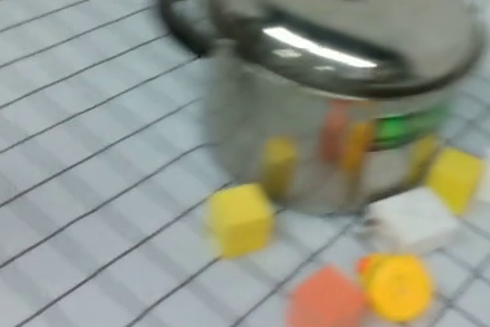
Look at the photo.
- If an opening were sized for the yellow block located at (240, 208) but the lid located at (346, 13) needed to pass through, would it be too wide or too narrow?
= too narrow
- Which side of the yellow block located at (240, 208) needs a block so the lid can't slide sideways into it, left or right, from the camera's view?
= right
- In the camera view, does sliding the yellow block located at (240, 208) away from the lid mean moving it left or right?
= left
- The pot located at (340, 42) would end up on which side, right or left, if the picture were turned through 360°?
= right
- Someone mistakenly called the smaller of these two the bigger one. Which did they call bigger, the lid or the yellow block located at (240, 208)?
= the yellow block
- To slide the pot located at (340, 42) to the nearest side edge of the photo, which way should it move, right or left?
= right
